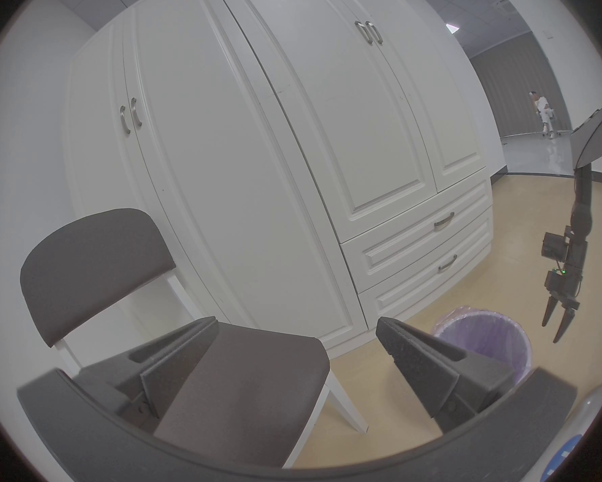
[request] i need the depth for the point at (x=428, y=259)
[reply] about 551 millimeters
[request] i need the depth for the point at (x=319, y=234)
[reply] about 468 millimeters
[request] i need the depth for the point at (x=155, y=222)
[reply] about 395 millimeters
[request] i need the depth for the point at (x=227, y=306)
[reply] about 484 millimeters
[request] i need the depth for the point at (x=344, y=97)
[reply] about 385 millimeters
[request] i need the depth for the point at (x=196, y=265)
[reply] about 441 millimeters
